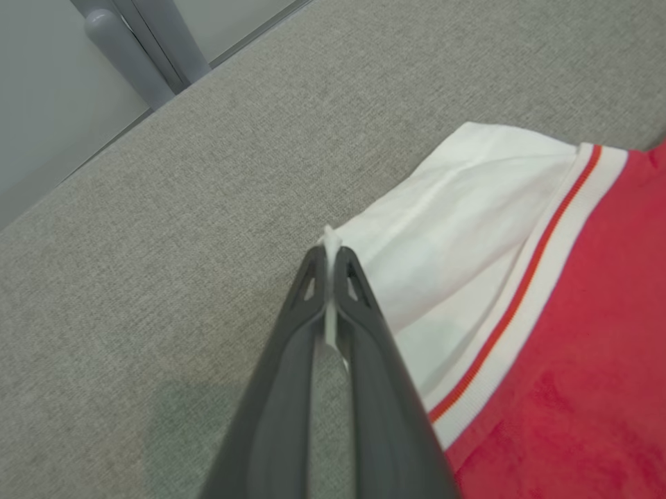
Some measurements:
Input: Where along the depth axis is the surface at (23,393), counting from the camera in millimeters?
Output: 142 millimeters
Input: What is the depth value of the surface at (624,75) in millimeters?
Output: 176 millimeters
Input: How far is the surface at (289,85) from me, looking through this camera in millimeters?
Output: 184 millimeters
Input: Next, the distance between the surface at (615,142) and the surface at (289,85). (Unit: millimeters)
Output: 168 millimeters
